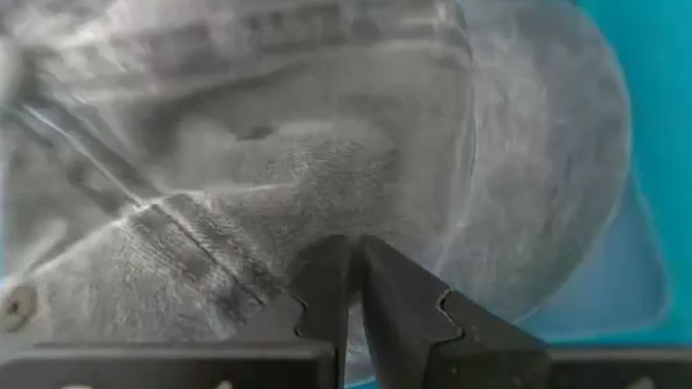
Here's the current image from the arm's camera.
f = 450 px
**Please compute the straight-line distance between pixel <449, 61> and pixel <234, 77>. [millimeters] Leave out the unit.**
54

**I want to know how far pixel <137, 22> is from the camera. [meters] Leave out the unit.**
0.106

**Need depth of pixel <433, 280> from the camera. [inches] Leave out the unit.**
3.2

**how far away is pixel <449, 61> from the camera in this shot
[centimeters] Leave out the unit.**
11.2

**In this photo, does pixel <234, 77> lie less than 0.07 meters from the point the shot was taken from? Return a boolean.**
False

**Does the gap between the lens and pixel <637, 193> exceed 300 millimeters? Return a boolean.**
False

